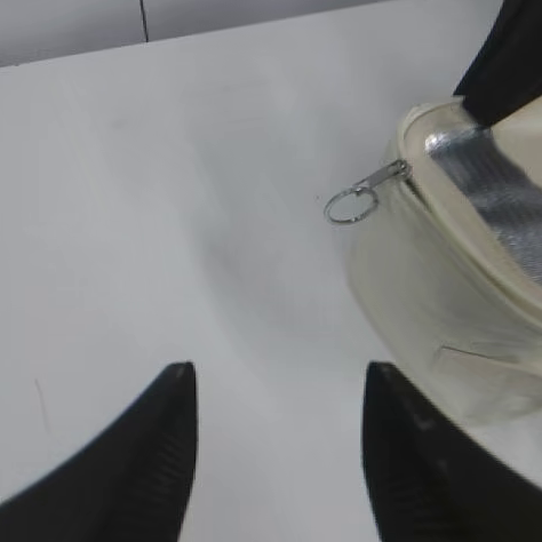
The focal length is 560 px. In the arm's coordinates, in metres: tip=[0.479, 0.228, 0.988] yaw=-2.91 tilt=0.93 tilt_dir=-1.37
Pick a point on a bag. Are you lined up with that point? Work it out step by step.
Bag: at (492, 258)
Going straight down, the gripper lands at: (255, 521)
Error right in the picture ≈ 0.093 m
Error up in the picture ≈ 0.084 m
Picture right, in the arm's axes = (cos(yaw), sin(yaw)) = (cos(-2.91), sin(-2.91)) = (-0.973, -0.230)
Picture up, in the arm's axes = (-sin(yaw), cos(yaw)) = (0.230, -0.973)
Move = error right × picture right + error up × picture up = 0.093 × (-0.973, -0.230) + 0.084 × (0.230, -0.973) = (-0.071, -0.103) m
Target = tip + move = (0.479, 0.228) + (-0.071, -0.103) = (0.408, 0.125) m
Distance to move = √((-0.071)² + (-0.103)²) = 0.125 m
Lined up (within 0.02 m)? 0.125 ≥ 0.02, so no
